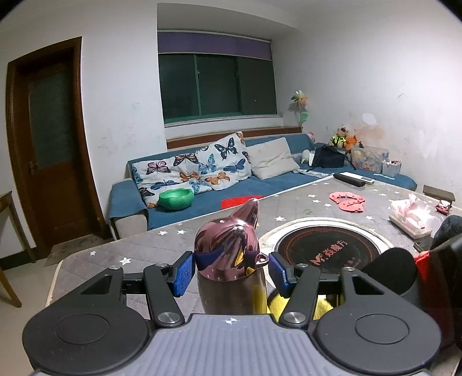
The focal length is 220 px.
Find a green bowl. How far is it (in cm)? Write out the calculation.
Location: (178, 199)
Opposite edges: (158, 199), (193, 199)
Apparent span = 193 - 158 = 35 px
True span ~ 24.3 cm
Depth = focal length * true span / apparent span = 220 * 24.3 / 35 = 152.7 cm
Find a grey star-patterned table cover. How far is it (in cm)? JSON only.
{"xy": [164, 244], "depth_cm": 48.9}
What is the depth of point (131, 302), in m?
0.31
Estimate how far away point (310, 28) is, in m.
2.06
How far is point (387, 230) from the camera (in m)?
0.44
